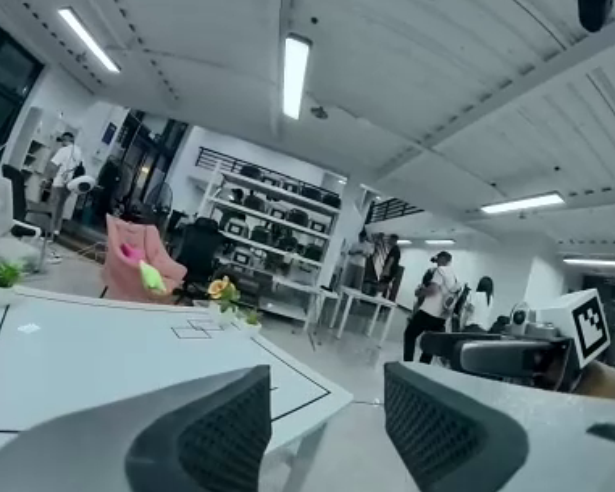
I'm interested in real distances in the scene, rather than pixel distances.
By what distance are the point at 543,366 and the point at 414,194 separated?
4.633 m

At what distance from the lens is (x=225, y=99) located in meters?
3.367

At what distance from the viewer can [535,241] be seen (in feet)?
11.896

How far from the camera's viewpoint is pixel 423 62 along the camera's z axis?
1.662 m

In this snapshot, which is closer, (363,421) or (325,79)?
(363,421)

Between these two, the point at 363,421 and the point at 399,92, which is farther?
the point at 399,92

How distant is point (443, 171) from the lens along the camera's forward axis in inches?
129.70

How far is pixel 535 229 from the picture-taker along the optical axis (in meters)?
3.590

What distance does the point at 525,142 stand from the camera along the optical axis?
193.6 cm

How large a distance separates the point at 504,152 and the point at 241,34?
125.50 inches

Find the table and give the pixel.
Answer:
(54, 355)

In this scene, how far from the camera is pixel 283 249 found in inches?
150.80

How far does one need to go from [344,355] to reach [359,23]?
355.4 centimetres

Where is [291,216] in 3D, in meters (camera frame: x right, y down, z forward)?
(-0.259, -0.462, 3.864)

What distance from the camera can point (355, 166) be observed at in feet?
13.661

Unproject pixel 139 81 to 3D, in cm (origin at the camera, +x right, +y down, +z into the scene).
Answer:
(-286.0, -273.5, 324.9)

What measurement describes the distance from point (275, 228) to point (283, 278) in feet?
2.715
